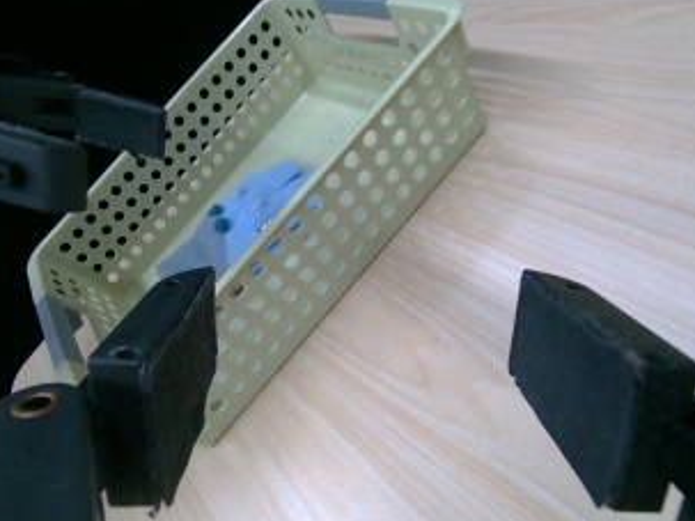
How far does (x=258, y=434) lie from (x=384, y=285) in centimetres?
11.4

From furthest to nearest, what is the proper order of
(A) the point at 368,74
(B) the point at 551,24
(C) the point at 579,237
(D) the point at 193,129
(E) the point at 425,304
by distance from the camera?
1. (D) the point at 193,129
2. (A) the point at 368,74
3. (B) the point at 551,24
4. (E) the point at 425,304
5. (C) the point at 579,237

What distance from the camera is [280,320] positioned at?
0.922 ft

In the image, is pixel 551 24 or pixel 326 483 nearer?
pixel 326 483

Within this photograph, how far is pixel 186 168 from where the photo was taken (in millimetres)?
412

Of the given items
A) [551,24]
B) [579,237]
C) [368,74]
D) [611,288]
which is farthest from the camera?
[368,74]

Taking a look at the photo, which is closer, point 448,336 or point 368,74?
point 448,336

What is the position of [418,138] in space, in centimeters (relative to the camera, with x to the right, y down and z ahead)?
(4.0, -6.9, 28.5)

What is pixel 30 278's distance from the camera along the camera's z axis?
0.34m

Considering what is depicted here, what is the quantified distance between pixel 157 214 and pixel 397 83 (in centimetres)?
24.9

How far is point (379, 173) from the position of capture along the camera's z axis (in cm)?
27.8

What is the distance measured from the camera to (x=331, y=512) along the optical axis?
9.50 inches

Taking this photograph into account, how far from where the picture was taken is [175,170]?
1.331ft

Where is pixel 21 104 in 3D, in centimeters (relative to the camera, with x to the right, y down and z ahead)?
(-14.3, -6.9, 20.9)

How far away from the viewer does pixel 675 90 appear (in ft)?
0.90

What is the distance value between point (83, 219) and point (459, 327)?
294 mm

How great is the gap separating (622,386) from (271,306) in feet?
0.71

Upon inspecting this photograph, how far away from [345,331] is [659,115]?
0.667 ft

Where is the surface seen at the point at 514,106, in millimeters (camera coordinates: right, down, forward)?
(105, -97, 322)

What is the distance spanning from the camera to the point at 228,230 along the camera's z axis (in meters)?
0.36

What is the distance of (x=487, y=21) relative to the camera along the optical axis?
1.248 feet

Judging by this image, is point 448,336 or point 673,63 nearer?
point 448,336
